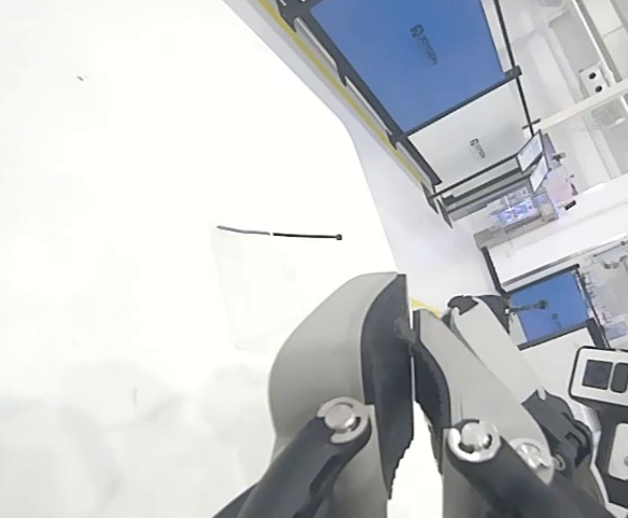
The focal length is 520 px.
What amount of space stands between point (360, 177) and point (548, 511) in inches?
24.90

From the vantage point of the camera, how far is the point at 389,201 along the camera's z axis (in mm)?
2931

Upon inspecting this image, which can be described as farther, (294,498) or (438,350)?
(438,350)

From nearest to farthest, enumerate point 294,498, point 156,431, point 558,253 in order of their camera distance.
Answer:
point 294,498
point 156,431
point 558,253

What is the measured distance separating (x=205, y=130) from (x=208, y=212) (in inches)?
3.02

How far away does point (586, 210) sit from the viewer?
2981 mm

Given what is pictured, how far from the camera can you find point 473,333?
0.608 ft

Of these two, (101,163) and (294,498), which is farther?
(101,163)

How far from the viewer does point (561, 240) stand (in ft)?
10.10

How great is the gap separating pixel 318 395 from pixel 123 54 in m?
0.31

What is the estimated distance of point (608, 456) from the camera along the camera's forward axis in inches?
9.12

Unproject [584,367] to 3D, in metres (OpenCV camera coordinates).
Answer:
(0.153, 0.061, 0.253)

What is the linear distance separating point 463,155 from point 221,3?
3.45 m

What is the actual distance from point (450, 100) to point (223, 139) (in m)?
3.06

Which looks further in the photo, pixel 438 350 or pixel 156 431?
pixel 156 431

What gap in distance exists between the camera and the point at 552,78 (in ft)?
13.68

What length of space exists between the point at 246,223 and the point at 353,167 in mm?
306

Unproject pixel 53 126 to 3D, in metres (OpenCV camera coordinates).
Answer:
(-0.125, -0.063, 0.274)

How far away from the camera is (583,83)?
13.290 ft

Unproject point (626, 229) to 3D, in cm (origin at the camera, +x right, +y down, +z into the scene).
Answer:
(193.1, -19.4, 278.5)

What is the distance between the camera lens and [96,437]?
214 mm

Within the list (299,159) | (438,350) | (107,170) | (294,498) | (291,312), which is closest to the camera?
(294,498)

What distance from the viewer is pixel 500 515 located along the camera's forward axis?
0.230ft
